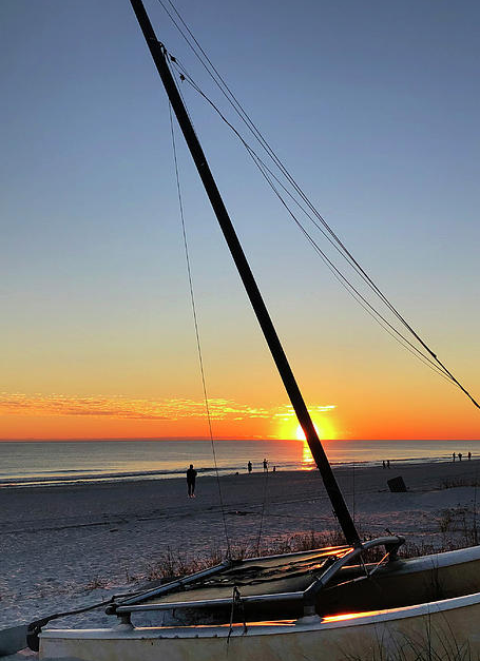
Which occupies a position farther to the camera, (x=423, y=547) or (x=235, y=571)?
(x=423, y=547)

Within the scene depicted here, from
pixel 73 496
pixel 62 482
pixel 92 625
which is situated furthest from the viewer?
pixel 62 482

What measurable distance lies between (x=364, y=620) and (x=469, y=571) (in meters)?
2.04

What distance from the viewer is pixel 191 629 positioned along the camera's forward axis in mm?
6419

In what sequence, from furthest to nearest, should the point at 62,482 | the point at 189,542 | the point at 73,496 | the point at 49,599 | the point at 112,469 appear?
the point at 112,469 → the point at 62,482 → the point at 73,496 → the point at 189,542 → the point at 49,599

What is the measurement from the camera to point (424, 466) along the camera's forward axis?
2658 inches

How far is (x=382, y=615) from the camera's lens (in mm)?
5530

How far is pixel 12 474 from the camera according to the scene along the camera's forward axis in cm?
6185

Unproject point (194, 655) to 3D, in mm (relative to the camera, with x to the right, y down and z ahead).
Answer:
(-427, 3141, 6298)

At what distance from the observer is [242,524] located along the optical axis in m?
19.6

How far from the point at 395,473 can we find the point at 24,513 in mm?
34100

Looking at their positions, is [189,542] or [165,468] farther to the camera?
[165,468]

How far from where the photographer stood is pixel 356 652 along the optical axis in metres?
5.53

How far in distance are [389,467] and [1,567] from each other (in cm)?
5333

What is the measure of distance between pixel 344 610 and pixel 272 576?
0.93 m

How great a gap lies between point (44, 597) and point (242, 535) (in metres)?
7.14

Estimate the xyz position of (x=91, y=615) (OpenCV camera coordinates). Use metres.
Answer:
(-1.99, 3.83, 8.83)

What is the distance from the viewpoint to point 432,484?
112ft

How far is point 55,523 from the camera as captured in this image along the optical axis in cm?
2270

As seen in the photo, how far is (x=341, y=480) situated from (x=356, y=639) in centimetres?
4212

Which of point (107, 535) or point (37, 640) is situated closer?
point (37, 640)

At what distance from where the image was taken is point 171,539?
56.3 feet

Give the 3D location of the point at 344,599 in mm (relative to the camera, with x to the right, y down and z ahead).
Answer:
(1203, 3065, 7276)
